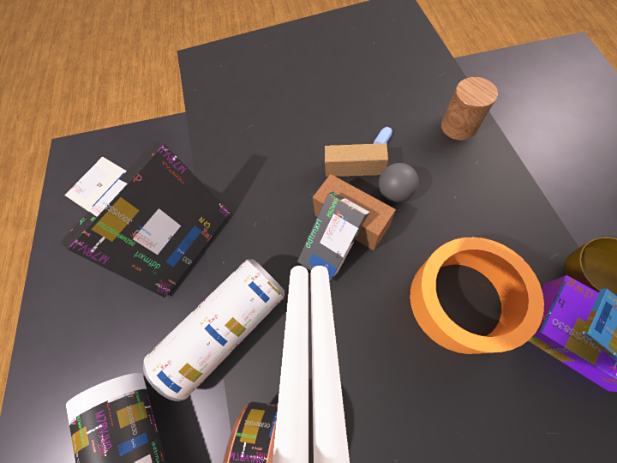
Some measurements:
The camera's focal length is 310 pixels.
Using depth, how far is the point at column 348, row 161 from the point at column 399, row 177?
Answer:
2.4 inches
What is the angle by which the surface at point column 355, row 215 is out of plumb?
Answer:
50°
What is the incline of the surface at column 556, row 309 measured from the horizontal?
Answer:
1°
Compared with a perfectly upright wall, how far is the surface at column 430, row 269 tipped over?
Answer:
89°
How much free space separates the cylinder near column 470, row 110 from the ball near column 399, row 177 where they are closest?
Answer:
3.3 inches
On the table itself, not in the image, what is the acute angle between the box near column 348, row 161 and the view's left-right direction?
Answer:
1°
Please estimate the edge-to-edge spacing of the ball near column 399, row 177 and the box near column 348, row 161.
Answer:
0.2 inches
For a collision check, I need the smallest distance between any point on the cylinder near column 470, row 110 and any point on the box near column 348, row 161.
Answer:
3.4 inches
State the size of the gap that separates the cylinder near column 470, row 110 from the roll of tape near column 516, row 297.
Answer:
5.9 inches
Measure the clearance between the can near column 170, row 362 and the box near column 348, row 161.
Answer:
5.3 inches
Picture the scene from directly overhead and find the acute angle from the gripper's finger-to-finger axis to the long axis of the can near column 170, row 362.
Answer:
46°
